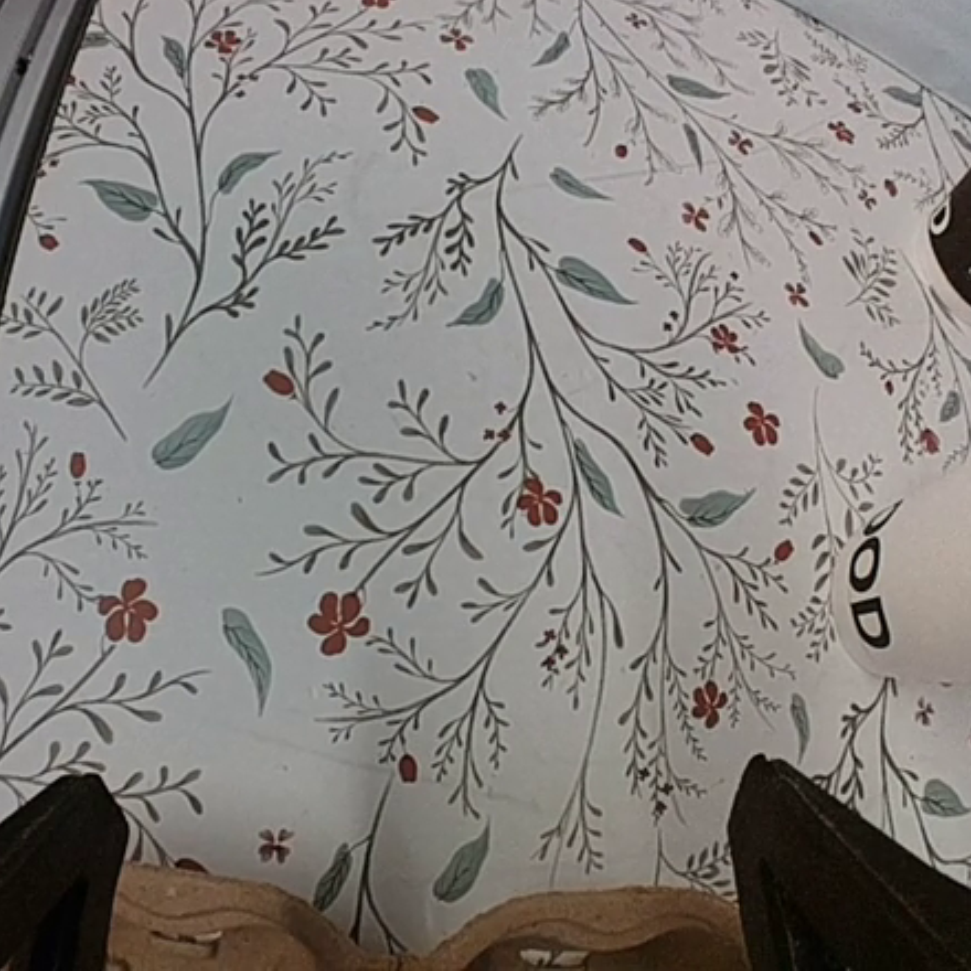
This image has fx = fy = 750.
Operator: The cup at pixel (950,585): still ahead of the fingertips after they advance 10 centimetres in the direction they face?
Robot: no
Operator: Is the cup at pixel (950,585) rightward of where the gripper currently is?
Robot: yes
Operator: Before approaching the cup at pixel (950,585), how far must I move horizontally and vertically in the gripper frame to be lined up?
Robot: 15.4 centimetres right, 2.7 centimetres down
